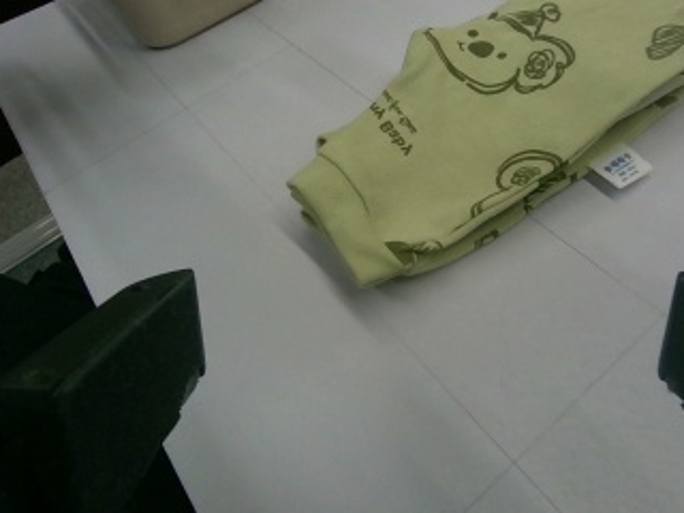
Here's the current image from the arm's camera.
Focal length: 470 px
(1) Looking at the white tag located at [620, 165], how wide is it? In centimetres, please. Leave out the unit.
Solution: 2.1
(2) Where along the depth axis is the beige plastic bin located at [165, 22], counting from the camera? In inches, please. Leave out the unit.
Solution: 13.7
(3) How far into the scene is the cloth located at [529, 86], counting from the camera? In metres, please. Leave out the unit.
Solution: 0.246
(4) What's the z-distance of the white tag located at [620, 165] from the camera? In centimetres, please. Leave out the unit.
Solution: 23.7
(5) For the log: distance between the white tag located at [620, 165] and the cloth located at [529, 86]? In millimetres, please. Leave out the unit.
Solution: 63
